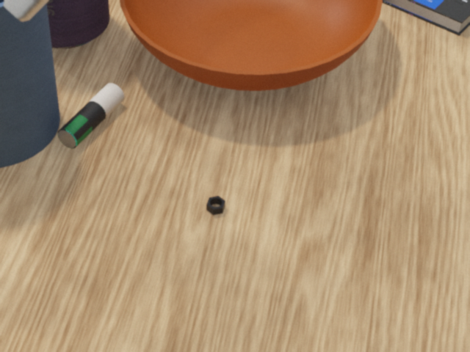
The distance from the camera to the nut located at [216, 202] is 609 mm.
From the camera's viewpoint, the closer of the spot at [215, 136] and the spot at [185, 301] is the spot at [185, 301].
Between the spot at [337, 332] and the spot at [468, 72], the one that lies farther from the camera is the spot at [468, 72].
